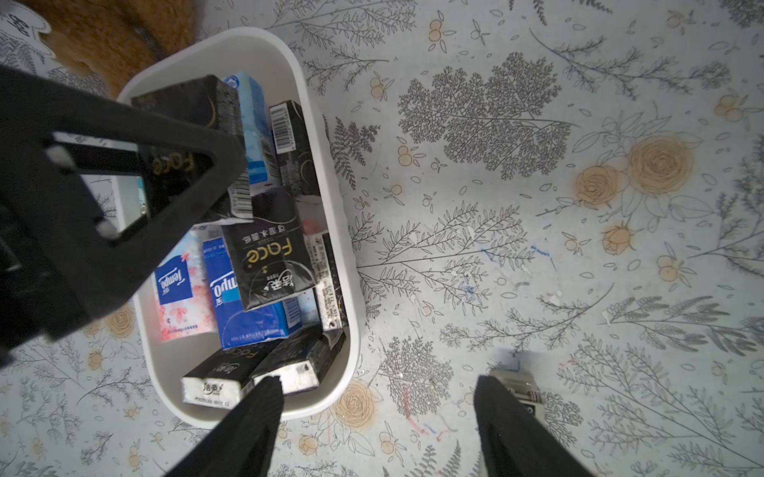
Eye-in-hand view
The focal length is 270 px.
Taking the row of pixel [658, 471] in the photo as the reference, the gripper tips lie above it.
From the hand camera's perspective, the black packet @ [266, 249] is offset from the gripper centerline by 1 centimetre up.
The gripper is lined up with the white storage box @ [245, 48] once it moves 9 centimetres left and 11 centimetres up.
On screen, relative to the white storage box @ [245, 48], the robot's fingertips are lower.
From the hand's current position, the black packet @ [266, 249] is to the left.
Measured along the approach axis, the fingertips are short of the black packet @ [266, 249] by 8 centimetres.
